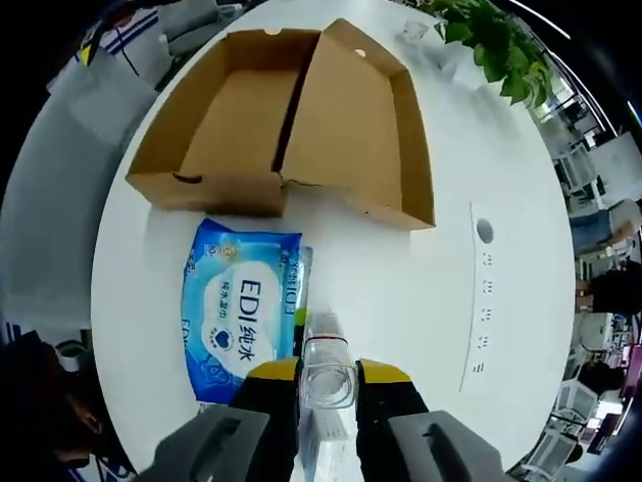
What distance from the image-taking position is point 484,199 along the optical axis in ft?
0.929

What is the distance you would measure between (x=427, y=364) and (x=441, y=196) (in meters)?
0.227

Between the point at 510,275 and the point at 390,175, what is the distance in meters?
0.279

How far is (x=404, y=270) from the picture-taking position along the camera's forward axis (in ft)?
0.776

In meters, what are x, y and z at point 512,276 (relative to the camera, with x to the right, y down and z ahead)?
(0.334, 0.053, 0.262)

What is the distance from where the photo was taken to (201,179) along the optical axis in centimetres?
14.5

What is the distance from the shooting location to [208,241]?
17.8 centimetres

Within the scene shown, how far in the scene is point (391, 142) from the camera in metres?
0.248

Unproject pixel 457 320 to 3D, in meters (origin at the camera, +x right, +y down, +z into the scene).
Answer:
(0.182, 0.103, 0.232)

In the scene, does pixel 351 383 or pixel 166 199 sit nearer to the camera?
pixel 351 383

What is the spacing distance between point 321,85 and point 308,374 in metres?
0.246

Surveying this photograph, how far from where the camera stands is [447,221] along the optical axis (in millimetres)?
260

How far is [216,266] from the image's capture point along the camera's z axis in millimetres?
182

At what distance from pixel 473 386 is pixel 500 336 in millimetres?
95

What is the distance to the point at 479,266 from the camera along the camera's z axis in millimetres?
254

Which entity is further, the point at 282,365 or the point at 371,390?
the point at 282,365

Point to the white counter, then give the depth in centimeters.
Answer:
[422,302], 23.1 centimeters

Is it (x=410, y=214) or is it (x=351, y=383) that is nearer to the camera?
(x=351, y=383)
